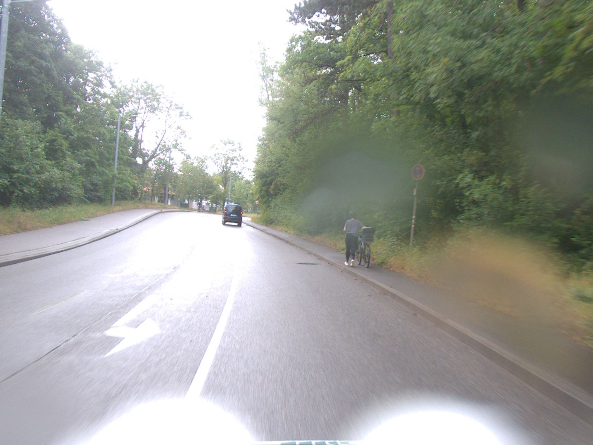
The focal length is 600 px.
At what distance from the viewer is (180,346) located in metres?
7.10

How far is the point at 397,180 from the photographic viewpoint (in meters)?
19.5

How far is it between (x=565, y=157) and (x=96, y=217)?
36.6 m

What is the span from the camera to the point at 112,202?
5694 centimetres

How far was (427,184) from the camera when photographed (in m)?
17.7

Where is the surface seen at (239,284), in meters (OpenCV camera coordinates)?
(-1.27, 1.34, 13.49)

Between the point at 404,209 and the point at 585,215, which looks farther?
the point at 404,209

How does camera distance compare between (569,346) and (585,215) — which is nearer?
(569,346)

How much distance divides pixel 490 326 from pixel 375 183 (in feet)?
33.1

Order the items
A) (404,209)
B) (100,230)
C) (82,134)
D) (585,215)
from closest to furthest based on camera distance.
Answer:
(585,215) → (404,209) → (100,230) → (82,134)

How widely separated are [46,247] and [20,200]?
45.9 ft

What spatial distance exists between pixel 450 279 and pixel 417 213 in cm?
566

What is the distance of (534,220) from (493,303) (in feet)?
11.1

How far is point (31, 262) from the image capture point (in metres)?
16.2

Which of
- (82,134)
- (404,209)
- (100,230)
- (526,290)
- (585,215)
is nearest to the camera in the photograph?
(526,290)

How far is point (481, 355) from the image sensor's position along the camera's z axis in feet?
22.6

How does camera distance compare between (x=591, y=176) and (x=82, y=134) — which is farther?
(x=82, y=134)

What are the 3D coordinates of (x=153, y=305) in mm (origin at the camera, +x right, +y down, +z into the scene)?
(-2443, 1341, 10240)

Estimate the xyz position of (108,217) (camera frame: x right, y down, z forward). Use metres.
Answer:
(-13.20, -0.36, 42.06)

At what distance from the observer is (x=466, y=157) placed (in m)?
14.1

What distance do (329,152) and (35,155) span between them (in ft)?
60.0

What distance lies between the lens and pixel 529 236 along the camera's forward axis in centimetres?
1293

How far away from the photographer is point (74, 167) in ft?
130
